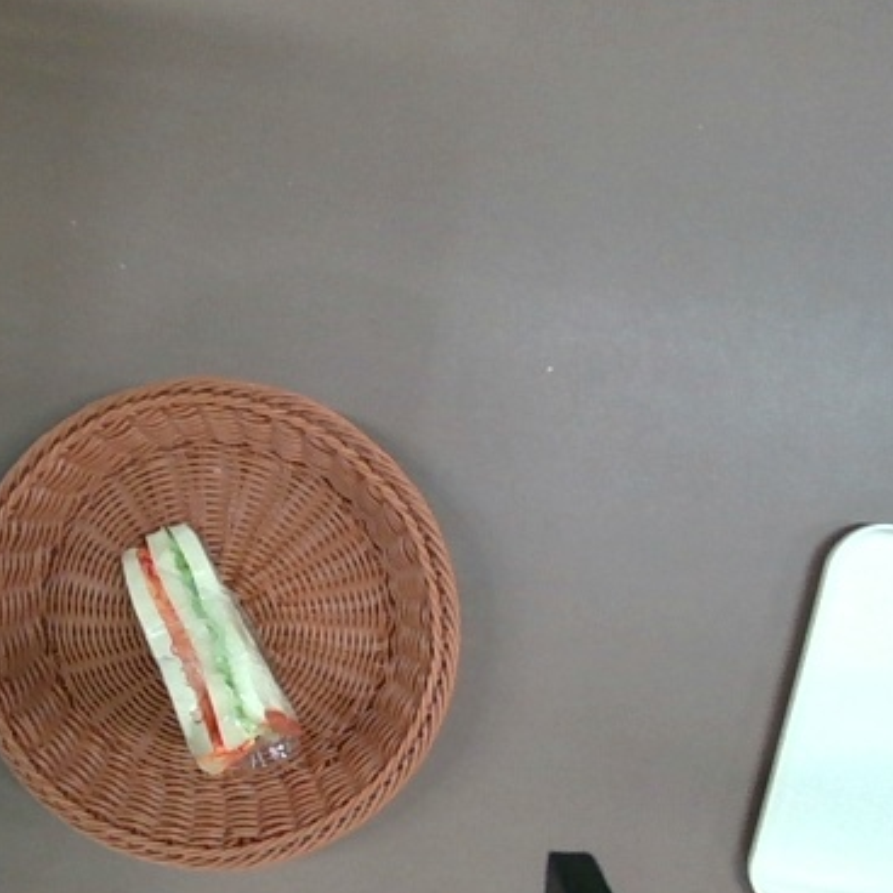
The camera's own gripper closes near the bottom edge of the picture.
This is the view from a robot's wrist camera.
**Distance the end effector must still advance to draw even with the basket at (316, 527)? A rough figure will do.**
42 cm

